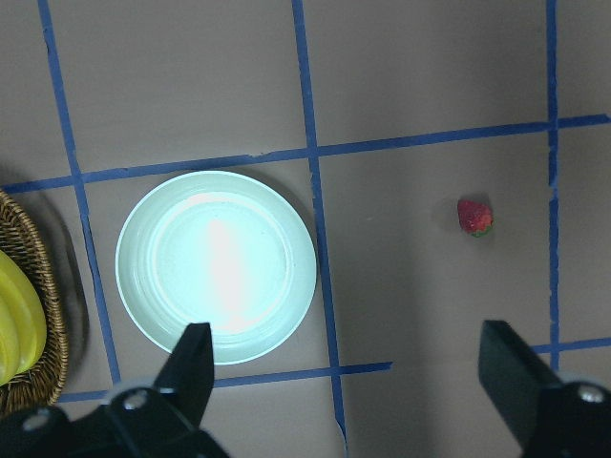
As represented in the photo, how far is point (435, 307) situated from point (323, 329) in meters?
0.122

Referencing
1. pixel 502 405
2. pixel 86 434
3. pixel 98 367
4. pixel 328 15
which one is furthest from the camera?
pixel 98 367

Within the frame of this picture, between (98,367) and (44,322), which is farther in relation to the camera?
(98,367)

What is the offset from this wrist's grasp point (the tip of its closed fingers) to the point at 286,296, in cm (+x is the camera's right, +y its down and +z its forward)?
(-3.9, 3.2, 30.1)

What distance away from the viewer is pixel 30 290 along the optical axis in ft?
1.425

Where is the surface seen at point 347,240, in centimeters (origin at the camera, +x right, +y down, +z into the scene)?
(3.6, 1.4, 46.1)

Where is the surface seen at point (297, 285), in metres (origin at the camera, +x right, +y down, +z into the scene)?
(-0.016, 0.060, 0.456)

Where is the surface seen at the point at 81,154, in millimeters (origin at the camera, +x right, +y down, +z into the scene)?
(-231, -73, 444)

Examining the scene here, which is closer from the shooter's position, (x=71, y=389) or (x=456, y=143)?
(x=456, y=143)

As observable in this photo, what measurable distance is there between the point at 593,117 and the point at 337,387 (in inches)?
15.08

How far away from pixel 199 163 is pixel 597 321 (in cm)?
45.2

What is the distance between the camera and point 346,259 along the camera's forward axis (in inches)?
18.29

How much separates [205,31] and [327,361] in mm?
358

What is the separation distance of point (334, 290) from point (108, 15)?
34.7 cm

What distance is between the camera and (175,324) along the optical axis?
1.527ft

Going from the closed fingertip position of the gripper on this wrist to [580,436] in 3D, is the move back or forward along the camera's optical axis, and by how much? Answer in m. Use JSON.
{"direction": "back", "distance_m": 0.074}

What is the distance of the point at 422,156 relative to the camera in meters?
0.446

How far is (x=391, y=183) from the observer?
1.479 feet

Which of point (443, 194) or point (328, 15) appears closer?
point (328, 15)

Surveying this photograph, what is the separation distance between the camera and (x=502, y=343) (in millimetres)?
129

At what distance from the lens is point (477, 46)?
0.428m

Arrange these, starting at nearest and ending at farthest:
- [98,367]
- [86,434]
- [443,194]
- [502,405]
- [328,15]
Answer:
[86,434]
[502,405]
[328,15]
[443,194]
[98,367]

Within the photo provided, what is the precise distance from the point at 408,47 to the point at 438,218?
171 millimetres

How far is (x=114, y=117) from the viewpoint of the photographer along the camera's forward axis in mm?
438

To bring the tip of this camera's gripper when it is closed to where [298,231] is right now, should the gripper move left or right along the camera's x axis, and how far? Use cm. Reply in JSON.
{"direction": "left", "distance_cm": 2.6}

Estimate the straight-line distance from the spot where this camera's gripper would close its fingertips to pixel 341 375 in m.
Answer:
0.352

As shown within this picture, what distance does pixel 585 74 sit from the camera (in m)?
0.433
